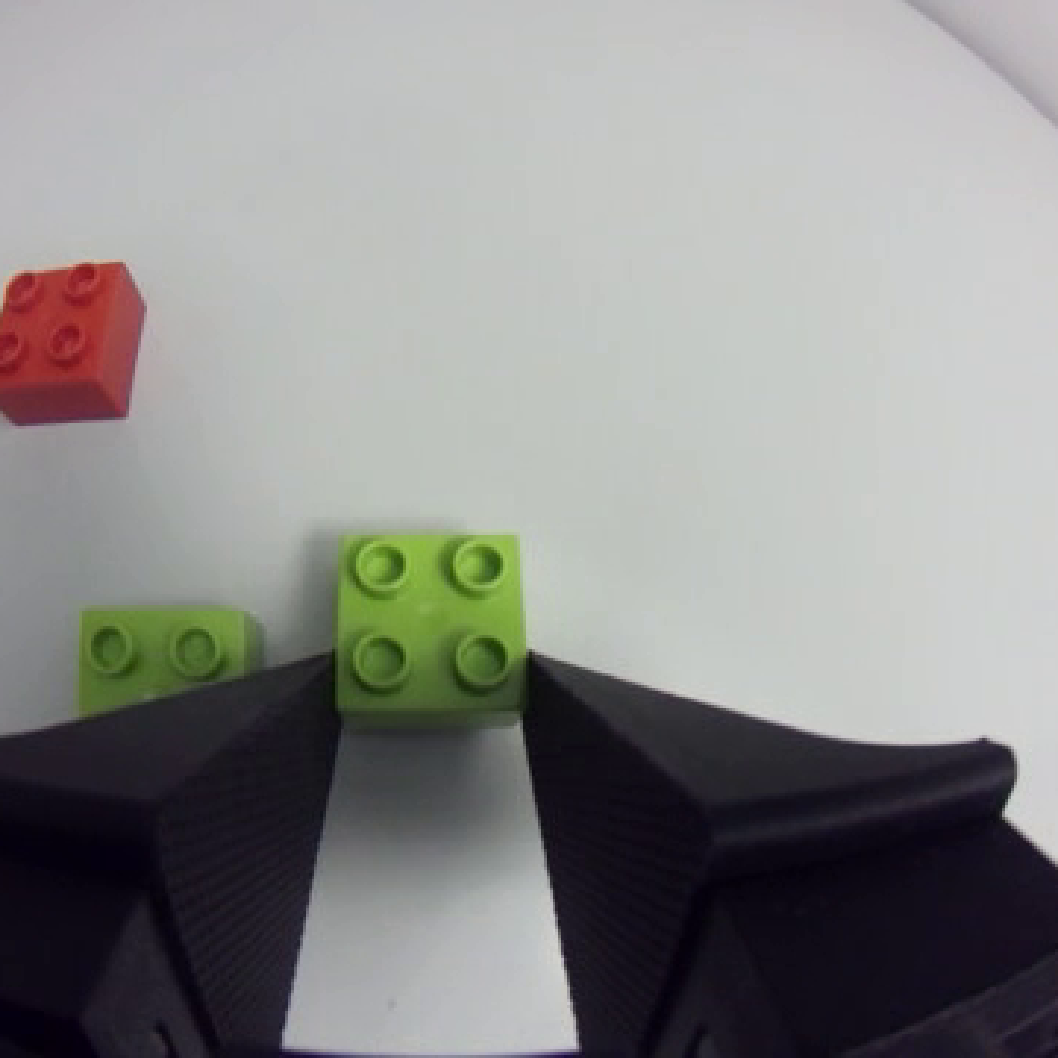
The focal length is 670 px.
the green brick at x=430, y=603 measured width: 0.031 metres
